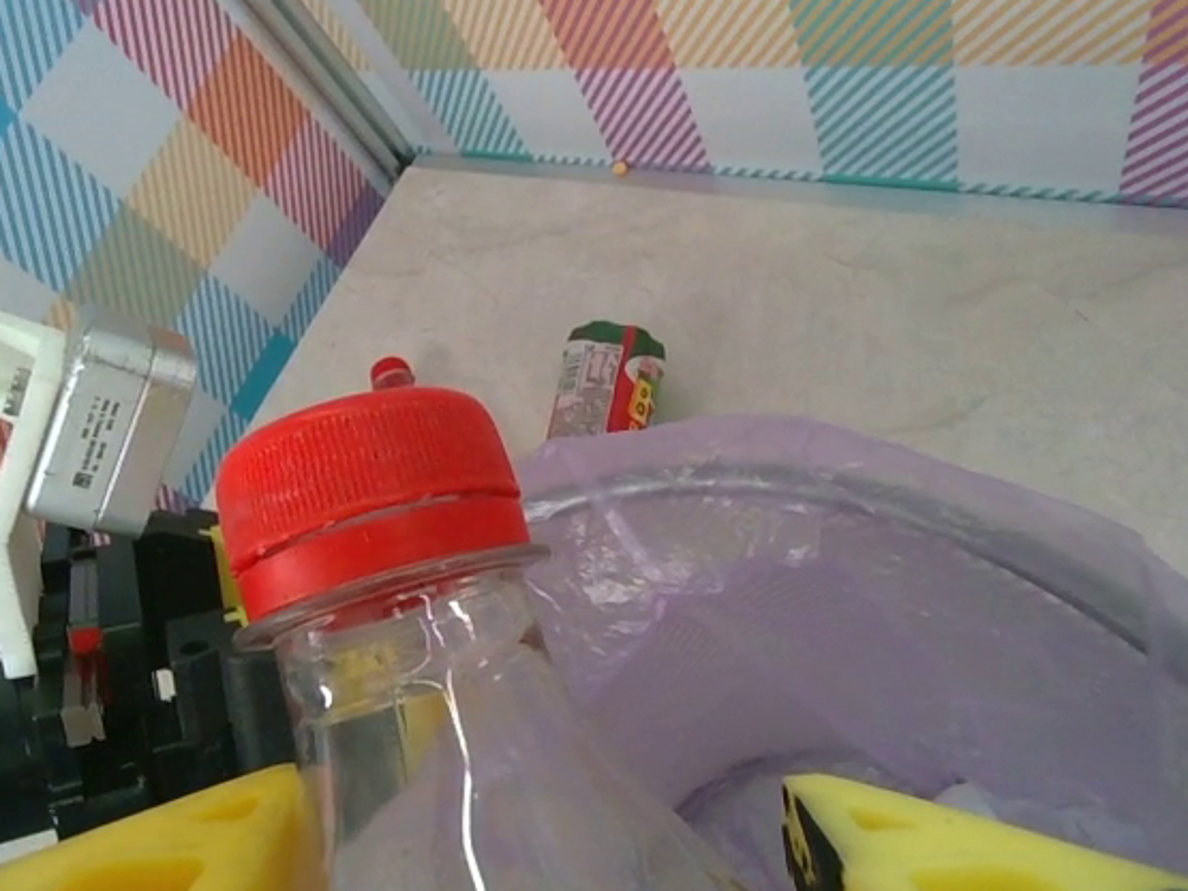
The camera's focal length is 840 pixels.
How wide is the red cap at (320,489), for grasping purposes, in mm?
17 mm
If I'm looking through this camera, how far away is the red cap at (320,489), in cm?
7.5 cm
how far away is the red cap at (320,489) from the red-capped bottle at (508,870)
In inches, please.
1.5 in
